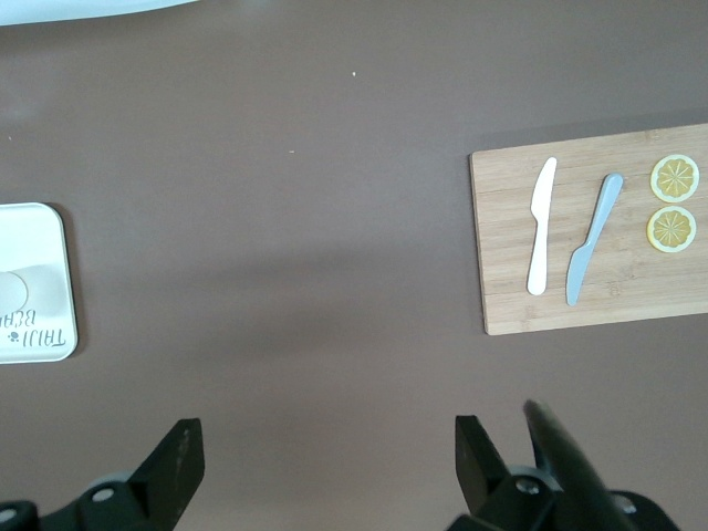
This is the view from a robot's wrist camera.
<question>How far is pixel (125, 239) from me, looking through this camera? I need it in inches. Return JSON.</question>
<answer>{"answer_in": 22.9}</answer>
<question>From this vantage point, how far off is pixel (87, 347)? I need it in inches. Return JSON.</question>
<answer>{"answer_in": 23.7}</answer>
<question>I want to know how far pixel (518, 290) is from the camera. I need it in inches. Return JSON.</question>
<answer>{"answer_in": 21.8}</answer>
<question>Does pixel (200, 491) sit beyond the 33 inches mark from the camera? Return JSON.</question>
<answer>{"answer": false}</answer>
